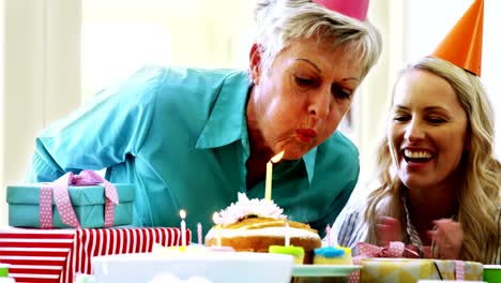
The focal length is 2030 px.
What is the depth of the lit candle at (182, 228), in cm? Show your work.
Opposite edges: (182, 209), (182, 246)
Physical size ~ 5.5 cm
Apparent size = 246 - 209 = 37 px
Depth = focal length * physical size / apparent size = 2030 * 5.5 / 37 = 301.8 cm
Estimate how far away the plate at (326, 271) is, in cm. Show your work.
Opposite edges: (292, 270), (358, 269)
Physical size ~ 10.0 cm
Apparent size = sqrt((358 - 292)**2 + (270 - 269)**2) = 66 px
Depth = focal length * physical size / apparent size = 2030 * 10.0 / 66 = 307.6 cm
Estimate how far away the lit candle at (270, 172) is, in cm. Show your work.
Opposite edges: (281, 150), (267, 200)
Physical size ~ 8.4 cm
Apparent size = sqrt((281 - 267)**2 + (200 - 150)**2) = 52 px
Depth = focal length * physical size / apparent size = 2030 * 8.4 / 52 = 327.9 cm
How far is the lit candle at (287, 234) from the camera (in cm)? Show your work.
Opposite edges: (287, 221), (287, 246)
Physical size ~ 3.9 cm
Apparent size = 246 - 221 = 25 px
Depth = focal length * physical size / apparent size = 2030 * 3.9 / 25 = 316.7 cm
